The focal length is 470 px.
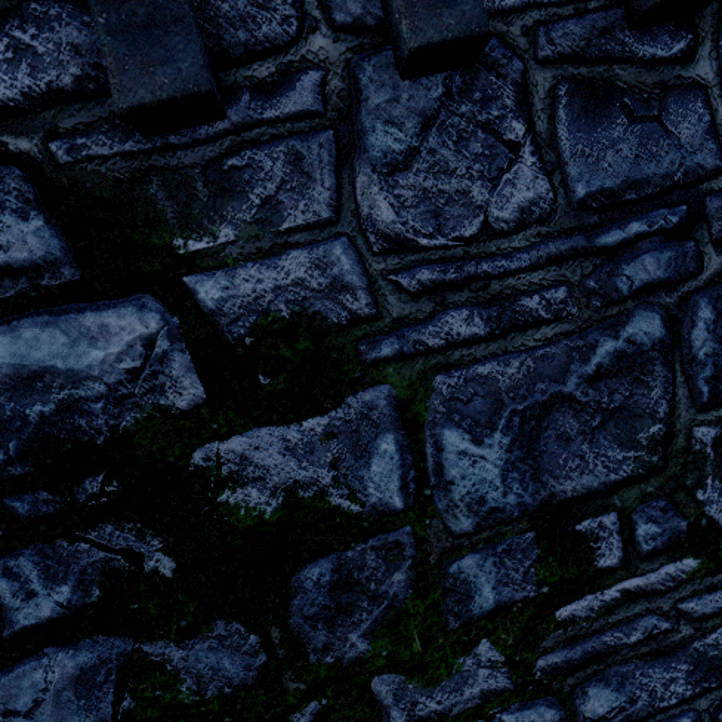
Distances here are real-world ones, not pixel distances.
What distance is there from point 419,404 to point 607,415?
2.89ft

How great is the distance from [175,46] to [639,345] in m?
2.17

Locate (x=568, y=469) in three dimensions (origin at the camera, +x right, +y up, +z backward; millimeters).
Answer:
(956, -496, -2110)

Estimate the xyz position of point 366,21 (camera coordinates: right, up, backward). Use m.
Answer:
(0.03, 1.30, -1.79)

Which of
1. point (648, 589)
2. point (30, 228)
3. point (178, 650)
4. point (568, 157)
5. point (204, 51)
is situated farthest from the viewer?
point (648, 589)

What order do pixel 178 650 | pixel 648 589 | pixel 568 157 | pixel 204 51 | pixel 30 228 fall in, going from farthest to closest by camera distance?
pixel 648 589
pixel 178 650
pixel 568 157
pixel 30 228
pixel 204 51

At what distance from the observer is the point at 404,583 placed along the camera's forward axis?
211 centimetres

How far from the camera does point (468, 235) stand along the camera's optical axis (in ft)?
6.34

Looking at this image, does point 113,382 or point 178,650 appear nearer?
point 113,382

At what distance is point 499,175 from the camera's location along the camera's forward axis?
191 centimetres

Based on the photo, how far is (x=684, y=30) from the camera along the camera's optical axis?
1.89 metres

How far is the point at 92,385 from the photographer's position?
189cm

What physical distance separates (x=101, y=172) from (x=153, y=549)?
57.9 inches

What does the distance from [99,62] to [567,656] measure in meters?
3.18

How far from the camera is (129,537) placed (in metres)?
1.98

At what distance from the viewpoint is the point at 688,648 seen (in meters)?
2.30

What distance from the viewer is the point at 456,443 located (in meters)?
2.05

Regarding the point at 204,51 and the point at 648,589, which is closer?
the point at 204,51

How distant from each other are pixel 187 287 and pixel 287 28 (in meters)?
1.05

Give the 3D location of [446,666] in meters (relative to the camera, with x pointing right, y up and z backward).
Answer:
(0.40, -1.40, -2.18)

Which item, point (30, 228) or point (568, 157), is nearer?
point (30, 228)

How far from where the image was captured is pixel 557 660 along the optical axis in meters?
2.23

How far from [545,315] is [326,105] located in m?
1.24
